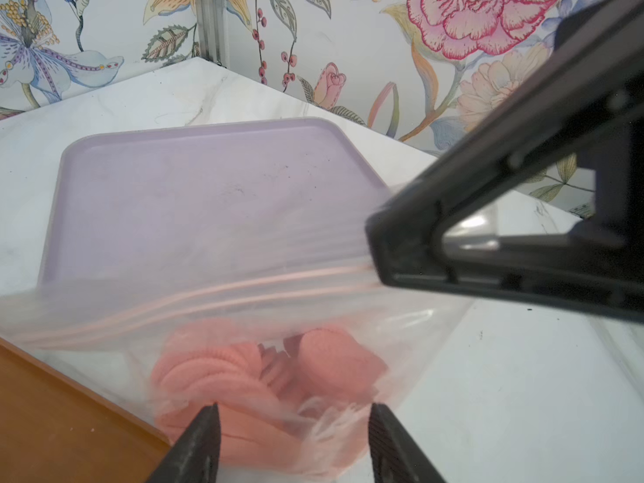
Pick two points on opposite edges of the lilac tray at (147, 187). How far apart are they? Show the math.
Physical size ≈ 31.4 cm
Opposite edges: (51, 216), (352, 145)
Apparent size = √((352 - 51)² + (216 - 145)²) = 309 px
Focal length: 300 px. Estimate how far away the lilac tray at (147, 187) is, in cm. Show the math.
Depth = focal length · physical size / apparent size = 300 · 31.4 / 309 = 30.5 cm
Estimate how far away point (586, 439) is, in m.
0.19
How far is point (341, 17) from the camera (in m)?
0.43
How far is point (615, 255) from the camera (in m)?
0.07
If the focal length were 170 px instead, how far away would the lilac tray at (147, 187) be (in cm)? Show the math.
Depth = focal length · physical size / apparent size = 170 · 31.4 / 309 = 17.3 cm
